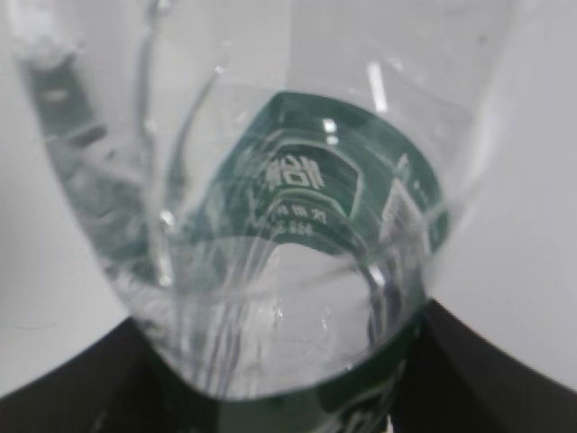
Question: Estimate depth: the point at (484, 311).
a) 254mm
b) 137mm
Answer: a

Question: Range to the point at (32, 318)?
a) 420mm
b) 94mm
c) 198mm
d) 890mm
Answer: c

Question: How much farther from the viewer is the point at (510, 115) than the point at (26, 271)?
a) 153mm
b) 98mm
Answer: b

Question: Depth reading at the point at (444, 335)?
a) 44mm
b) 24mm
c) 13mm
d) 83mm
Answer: d

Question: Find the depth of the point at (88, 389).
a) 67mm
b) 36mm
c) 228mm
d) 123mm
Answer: a

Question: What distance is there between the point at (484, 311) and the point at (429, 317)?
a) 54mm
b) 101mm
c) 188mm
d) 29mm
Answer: c

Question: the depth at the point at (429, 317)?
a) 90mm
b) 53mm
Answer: a

